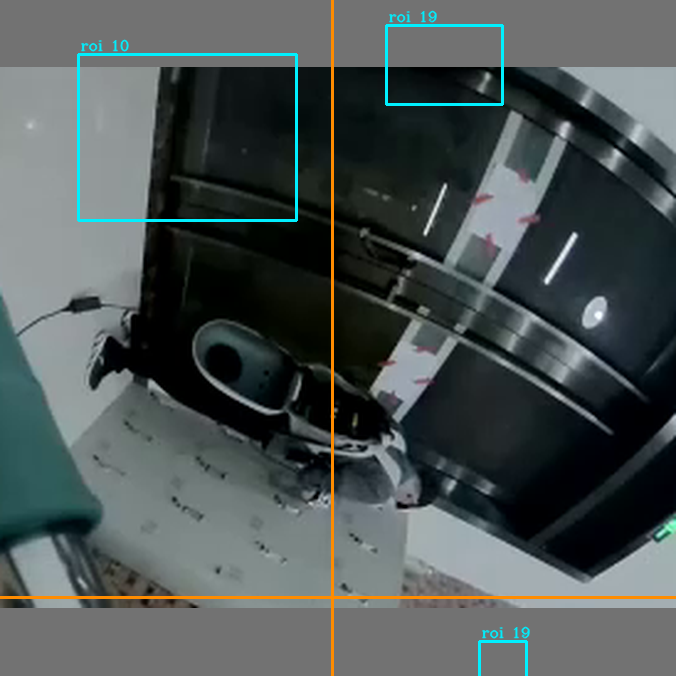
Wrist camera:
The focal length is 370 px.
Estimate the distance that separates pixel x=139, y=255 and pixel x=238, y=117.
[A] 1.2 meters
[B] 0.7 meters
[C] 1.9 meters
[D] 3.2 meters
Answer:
[B]
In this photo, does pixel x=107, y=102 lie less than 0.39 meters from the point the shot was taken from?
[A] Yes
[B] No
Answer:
[B]
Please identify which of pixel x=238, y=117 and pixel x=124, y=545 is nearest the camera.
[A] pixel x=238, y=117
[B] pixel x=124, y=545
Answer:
[B]
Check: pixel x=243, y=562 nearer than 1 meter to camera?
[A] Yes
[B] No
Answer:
[B]
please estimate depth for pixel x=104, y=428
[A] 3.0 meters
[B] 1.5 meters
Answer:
[B]
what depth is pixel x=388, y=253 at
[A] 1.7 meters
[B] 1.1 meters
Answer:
[A]
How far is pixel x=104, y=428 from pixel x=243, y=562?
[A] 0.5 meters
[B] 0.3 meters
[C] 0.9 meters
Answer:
[C]
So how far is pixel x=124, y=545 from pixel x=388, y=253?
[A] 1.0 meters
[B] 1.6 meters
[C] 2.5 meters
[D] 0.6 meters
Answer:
[B]
